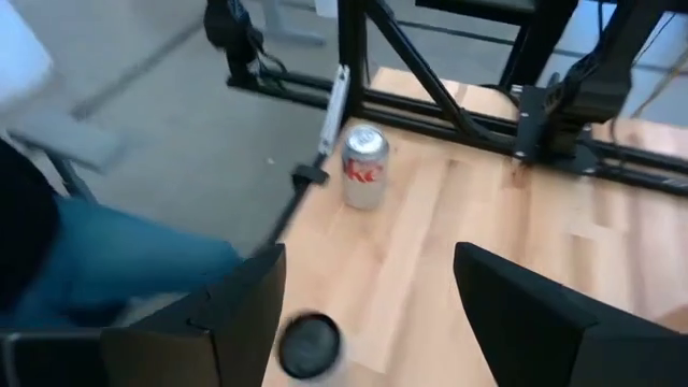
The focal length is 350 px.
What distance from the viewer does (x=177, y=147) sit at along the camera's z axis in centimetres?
176.5

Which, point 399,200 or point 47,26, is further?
point 47,26

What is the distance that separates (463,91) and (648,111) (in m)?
1.97

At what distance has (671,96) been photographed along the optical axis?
2059 mm

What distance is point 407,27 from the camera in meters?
2.57

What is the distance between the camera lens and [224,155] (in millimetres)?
1727

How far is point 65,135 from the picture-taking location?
2.142 ft

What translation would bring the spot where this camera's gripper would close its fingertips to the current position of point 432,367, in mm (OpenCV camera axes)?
(96, 182, 297)

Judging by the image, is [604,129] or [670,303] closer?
[670,303]

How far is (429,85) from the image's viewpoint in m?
0.57

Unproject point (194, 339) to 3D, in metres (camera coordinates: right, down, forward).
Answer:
(-0.023, 0.022, 0.053)

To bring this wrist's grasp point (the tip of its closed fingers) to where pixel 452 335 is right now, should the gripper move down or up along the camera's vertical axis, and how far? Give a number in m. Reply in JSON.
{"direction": "down", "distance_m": 0.154}

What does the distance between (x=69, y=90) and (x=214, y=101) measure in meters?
0.92

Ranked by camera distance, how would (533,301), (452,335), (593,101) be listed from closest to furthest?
(533,301)
(452,335)
(593,101)

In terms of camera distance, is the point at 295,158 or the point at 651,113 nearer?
the point at 295,158

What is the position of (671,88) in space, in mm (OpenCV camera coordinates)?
(2004, -650, 2104)

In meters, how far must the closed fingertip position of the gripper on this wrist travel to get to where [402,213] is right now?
0.44

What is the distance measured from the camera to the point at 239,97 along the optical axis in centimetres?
202.3

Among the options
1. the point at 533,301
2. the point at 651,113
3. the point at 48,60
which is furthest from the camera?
the point at 48,60

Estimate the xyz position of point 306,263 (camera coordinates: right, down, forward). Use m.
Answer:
(-0.049, 0.096, 0.490)

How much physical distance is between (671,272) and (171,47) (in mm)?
2742

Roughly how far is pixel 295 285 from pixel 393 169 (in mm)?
257

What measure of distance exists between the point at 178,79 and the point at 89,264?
1.90 meters

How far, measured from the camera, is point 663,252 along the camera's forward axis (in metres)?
0.49

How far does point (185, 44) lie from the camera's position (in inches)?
94.40

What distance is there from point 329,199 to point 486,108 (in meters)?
0.38

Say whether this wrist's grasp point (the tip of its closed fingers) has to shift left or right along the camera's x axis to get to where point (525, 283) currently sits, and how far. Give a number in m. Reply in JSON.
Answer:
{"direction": "right", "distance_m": 0.030}
